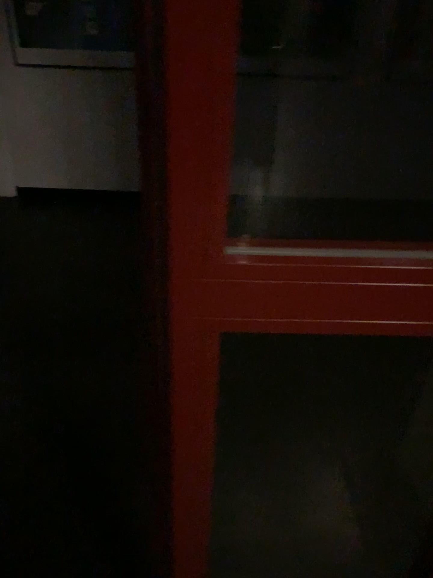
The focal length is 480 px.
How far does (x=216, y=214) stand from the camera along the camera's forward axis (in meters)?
0.47

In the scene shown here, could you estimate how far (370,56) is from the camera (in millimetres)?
2859

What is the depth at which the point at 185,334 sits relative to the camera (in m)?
0.54

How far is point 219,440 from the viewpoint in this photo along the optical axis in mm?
1682

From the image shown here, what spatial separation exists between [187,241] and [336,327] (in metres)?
0.20

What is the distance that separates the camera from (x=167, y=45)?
1.28ft

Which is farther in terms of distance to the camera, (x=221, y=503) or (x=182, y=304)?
(x=221, y=503)

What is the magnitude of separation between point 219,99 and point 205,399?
1.18 ft

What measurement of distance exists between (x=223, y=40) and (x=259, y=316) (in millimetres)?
278

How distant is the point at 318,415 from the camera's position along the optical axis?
5.82ft

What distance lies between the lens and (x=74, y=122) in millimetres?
3035

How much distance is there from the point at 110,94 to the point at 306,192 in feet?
4.66

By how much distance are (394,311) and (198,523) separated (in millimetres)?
463

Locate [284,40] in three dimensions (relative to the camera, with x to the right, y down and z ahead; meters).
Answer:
(0.40, -1.41, 2.80)

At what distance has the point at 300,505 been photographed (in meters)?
1.46

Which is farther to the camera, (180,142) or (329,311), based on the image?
(329,311)

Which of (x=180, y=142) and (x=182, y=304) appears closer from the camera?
(x=180, y=142)

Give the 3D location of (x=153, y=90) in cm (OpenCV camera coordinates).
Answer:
(-6, -18, 44)

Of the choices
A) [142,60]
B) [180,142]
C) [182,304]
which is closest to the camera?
[180,142]

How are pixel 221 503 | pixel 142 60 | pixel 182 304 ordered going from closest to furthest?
pixel 142 60 < pixel 182 304 < pixel 221 503

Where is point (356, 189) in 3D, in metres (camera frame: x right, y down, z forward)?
(0.97, -0.64, 3.30)

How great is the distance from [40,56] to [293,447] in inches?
102

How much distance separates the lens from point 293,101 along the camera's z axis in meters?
2.99
